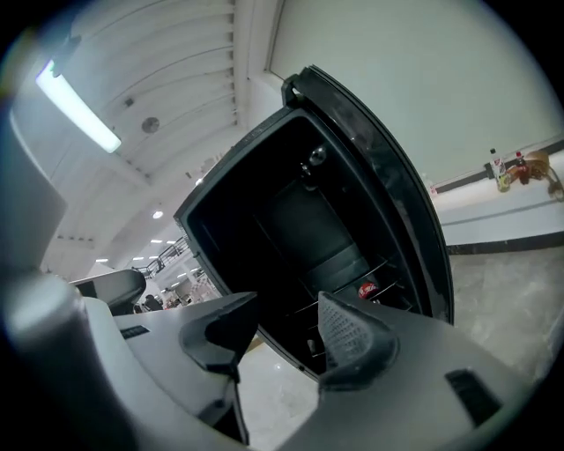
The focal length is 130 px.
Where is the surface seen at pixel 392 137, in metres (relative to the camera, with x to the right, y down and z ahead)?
(0.140, -0.114, 0.124)

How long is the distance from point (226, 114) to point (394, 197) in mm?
2925

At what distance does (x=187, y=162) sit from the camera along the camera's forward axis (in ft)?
6.605

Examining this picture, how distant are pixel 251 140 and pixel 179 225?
255 millimetres

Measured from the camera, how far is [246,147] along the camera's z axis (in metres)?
0.214

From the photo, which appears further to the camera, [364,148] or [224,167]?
[224,167]

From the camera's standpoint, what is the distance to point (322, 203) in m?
0.508

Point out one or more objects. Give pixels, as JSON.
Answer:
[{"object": "wire shelf", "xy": [369, 272]}]

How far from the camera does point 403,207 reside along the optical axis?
0.149m

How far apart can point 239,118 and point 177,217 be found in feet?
9.239

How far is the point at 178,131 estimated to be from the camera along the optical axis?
1540 millimetres

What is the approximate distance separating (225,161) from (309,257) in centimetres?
46.4

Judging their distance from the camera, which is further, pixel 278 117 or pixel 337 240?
pixel 337 240

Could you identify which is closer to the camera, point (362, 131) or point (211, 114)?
point (362, 131)

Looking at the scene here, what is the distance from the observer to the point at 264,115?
161.3cm

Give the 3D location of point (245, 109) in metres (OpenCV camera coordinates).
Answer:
(-0.661, -2.016, 1.824)

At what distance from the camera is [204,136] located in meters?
1.997

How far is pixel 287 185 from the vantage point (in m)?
0.513
